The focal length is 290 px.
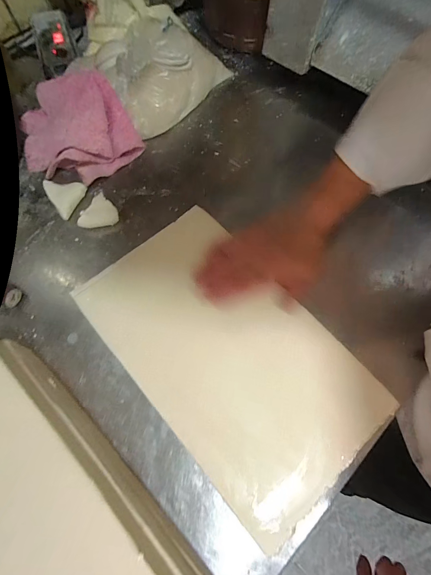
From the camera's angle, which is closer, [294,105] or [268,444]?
[268,444]

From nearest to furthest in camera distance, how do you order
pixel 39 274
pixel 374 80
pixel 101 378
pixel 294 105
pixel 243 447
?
pixel 243 447, pixel 101 378, pixel 39 274, pixel 374 80, pixel 294 105

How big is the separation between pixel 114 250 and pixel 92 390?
17.2cm

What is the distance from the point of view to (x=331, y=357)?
12.20 inches

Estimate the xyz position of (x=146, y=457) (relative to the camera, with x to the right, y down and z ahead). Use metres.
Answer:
(-0.072, 0.178, 0.298)

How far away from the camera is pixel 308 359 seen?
311 mm

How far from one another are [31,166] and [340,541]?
51.31 inches

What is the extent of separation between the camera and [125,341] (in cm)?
30.7

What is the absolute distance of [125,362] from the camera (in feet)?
0.985

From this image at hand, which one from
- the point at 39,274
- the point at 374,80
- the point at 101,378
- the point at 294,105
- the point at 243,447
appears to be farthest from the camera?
the point at 294,105

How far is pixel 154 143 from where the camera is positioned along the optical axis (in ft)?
1.384

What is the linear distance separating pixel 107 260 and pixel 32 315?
0.355ft

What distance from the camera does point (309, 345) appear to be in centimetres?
31.3

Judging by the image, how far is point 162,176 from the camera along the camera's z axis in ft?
1.330

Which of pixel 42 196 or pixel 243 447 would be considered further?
pixel 42 196

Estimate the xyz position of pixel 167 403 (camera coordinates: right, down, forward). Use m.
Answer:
(-0.049, 0.119, 0.292)

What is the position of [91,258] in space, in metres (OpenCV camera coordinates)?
(-0.161, -0.037, 0.370)

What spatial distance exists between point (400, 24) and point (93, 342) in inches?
22.57

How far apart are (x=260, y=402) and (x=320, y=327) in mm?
104

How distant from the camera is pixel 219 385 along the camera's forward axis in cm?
30.7

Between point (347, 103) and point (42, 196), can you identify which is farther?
point (347, 103)

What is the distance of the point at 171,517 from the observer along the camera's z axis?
278 mm
